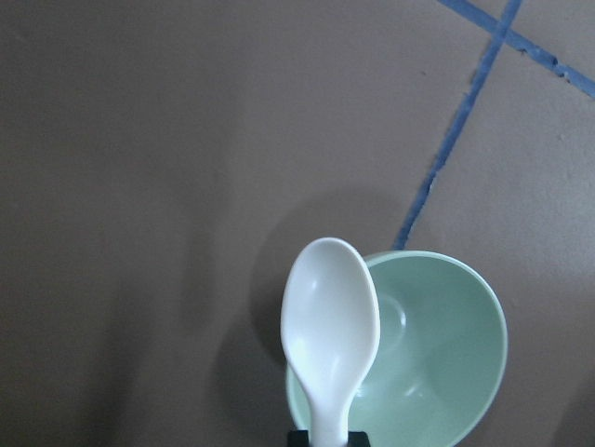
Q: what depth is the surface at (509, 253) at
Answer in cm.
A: 31.6
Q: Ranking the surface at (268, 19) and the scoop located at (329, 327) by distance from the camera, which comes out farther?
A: surface at (268, 19)
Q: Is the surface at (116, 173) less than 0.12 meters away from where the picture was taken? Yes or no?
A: no
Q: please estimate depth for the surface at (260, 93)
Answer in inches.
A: 10.3
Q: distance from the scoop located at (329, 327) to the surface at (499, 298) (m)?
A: 0.215
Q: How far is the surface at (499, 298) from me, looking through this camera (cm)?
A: 32.1
